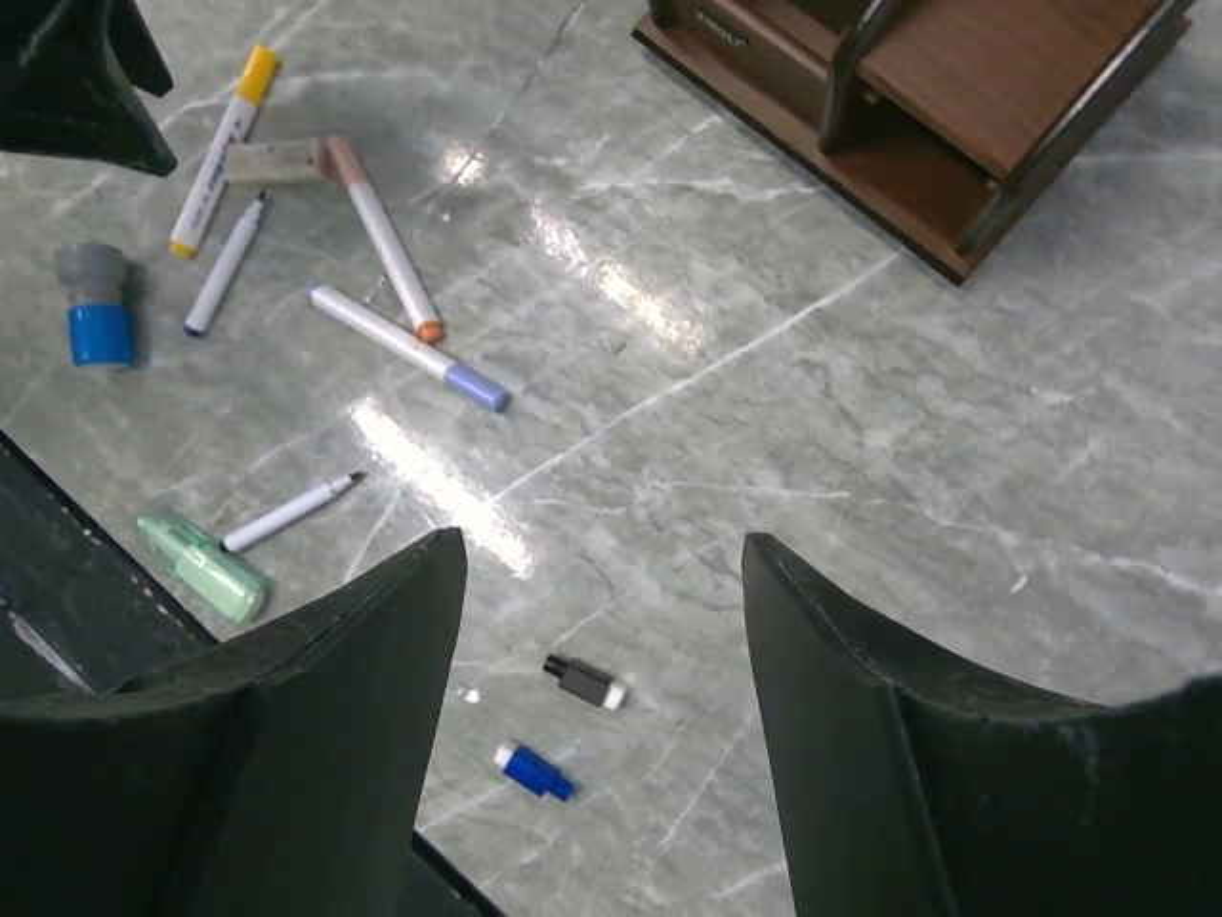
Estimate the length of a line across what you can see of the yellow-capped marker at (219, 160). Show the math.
Physical size: about 12.4 cm
Endpoints: (178, 255), (268, 49)
Size in pixels = sqrt((268 - 178)^2 + (255 - 49)^2) = 225 px
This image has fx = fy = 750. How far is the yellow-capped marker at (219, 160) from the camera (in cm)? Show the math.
Depth = focal length * physical size / size in pixels = 750 * 12.4 / 225 = 41.3 cm
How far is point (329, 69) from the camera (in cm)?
40.9
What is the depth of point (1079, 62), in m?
0.26
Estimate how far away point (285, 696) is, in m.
0.07
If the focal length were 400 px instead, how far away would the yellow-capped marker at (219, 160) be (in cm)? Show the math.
Depth = focal length * physical size / size in pixels = 400 * 12.4 / 225 = 22.0 cm
